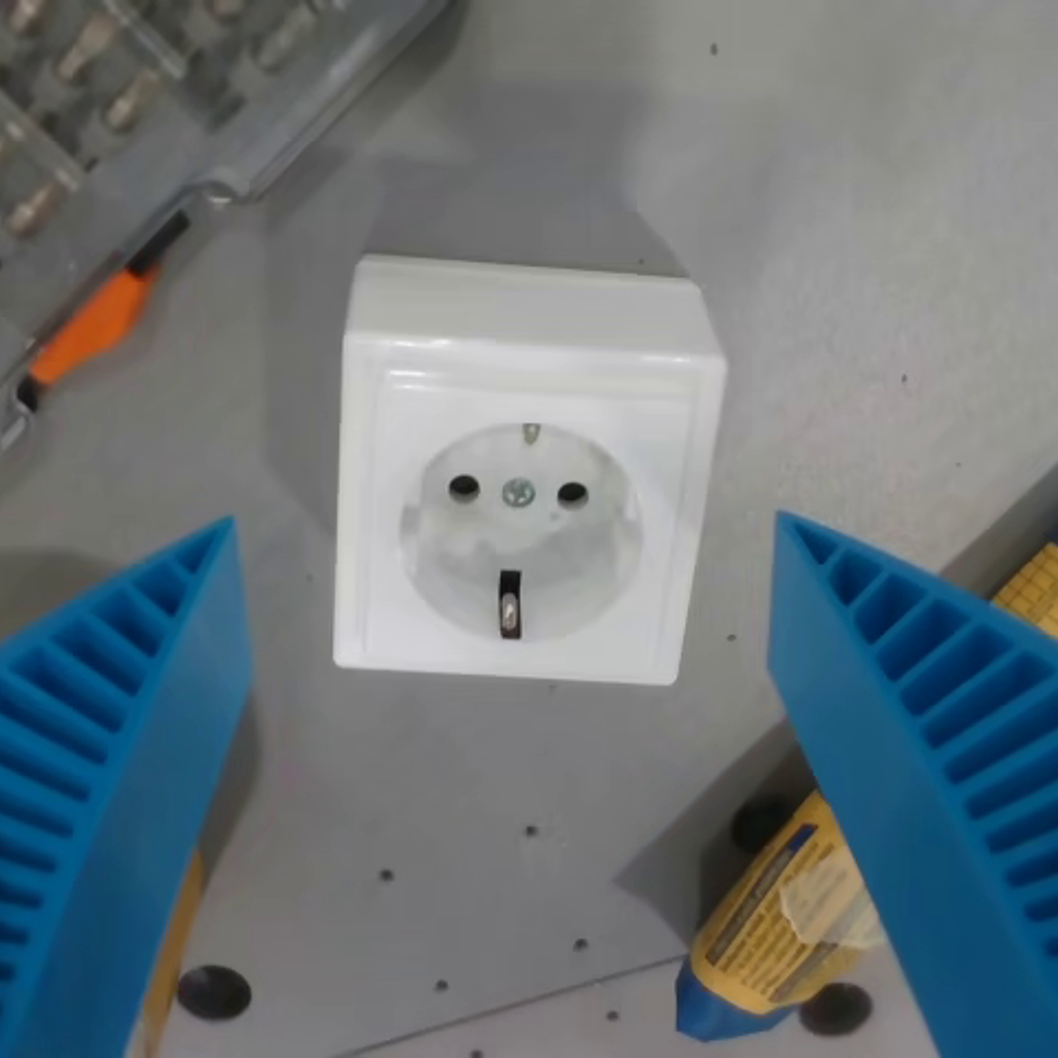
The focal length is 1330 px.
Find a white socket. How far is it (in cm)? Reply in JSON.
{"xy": [532, 408], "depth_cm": 21.1}
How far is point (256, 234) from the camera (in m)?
0.244
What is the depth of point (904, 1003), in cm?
33.6
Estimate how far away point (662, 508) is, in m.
0.218
